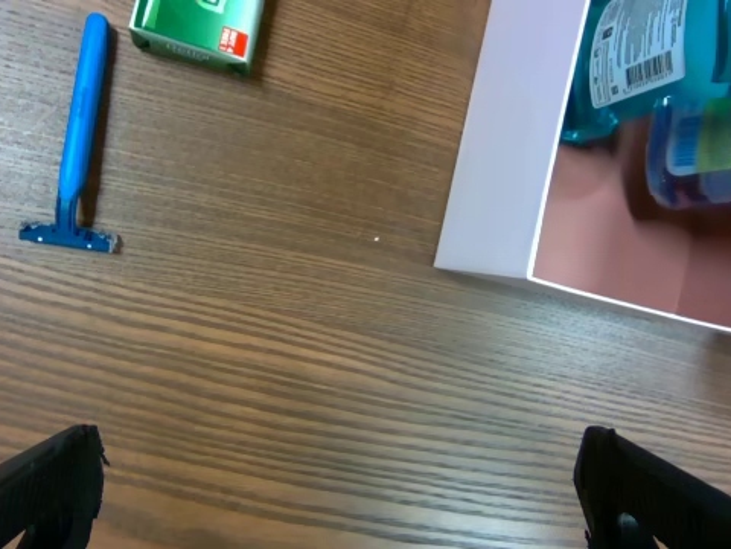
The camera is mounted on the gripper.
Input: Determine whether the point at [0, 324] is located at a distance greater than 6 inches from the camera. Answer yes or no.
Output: Yes
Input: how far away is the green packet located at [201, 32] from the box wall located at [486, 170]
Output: Approximately 6.1 inches
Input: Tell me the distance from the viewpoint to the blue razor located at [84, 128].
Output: Approximately 9.0 inches
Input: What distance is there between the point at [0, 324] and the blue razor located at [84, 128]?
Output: Approximately 4.1 inches
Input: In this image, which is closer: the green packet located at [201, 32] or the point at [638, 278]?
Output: The green packet located at [201, 32]
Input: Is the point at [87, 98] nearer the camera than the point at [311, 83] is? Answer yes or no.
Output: Yes
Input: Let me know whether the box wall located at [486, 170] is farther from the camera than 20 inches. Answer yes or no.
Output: No
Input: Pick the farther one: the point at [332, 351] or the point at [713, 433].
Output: The point at [713, 433]
